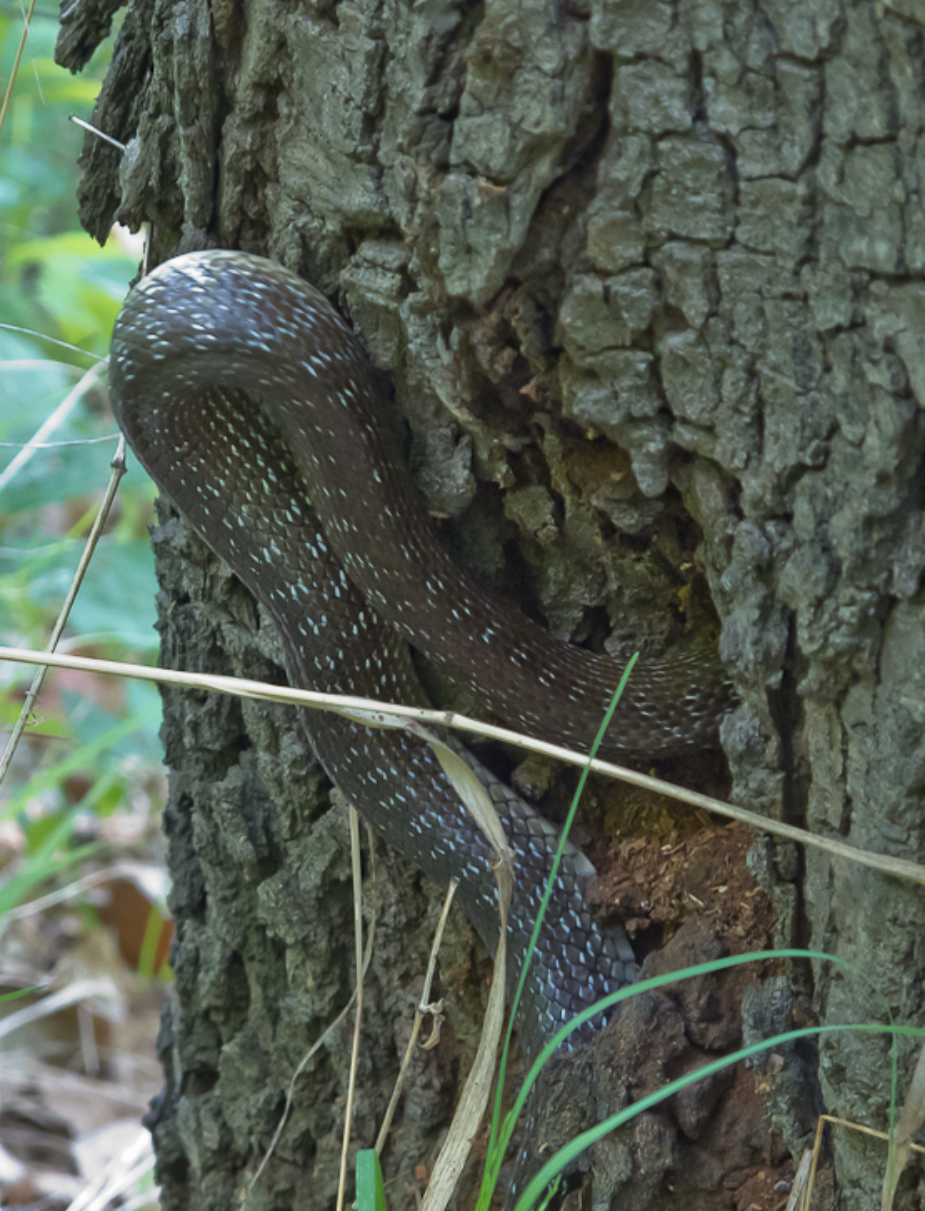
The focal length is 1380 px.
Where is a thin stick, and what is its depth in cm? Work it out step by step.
Location: (419, 1020)
Edges: (379, 1153), (455, 880)
Apparent size = sqrt((455 - 379)**2 + (1153 - 880)**2) = 283 px
Real size ~ 9.0 cm
Depth = focal length * real size / apparent size = 1380 * 9.0 / 283 = 43.9 cm
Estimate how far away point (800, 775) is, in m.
0.393
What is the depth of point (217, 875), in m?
0.517
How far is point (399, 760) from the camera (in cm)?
44.4
